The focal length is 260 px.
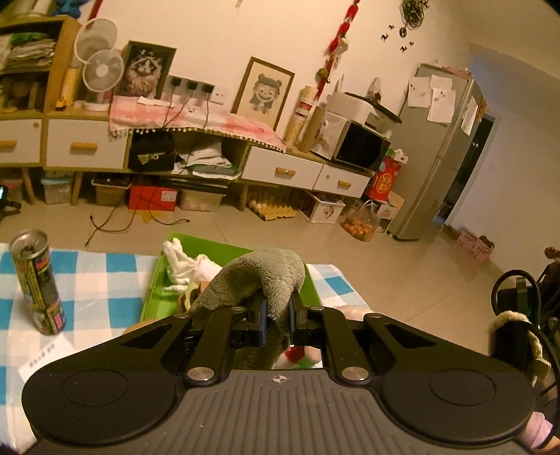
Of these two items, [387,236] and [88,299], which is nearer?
[88,299]

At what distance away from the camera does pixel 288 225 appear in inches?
58.07

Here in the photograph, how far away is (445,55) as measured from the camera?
167.3 centimetres

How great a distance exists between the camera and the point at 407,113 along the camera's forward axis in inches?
69.97

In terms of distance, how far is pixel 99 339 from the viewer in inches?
10.18

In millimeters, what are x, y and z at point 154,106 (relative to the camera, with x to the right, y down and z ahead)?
(-517, -538, 903)

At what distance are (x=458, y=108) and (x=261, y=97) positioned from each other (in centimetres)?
142.7

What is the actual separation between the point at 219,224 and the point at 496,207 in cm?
353.6

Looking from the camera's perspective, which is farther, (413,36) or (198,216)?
(413,36)

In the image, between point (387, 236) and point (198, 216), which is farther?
point (387, 236)

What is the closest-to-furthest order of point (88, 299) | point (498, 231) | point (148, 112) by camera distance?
point (88, 299) < point (148, 112) < point (498, 231)

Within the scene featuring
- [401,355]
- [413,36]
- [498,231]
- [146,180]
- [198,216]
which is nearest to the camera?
[401,355]

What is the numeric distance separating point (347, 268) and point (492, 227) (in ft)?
9.524

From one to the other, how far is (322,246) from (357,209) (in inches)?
18.76

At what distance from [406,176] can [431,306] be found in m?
1.036

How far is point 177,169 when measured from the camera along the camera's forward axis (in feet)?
3.434

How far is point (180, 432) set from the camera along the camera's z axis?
3.8cm

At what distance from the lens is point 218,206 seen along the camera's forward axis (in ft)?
4.464

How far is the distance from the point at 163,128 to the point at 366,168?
48.25 inches

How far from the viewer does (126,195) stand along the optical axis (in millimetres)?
1042

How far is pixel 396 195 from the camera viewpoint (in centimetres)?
191.1

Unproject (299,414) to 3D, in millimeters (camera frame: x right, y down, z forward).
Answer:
(4, 38, 46)

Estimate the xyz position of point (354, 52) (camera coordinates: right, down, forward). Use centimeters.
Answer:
(49.1, -120.6, 135.3)
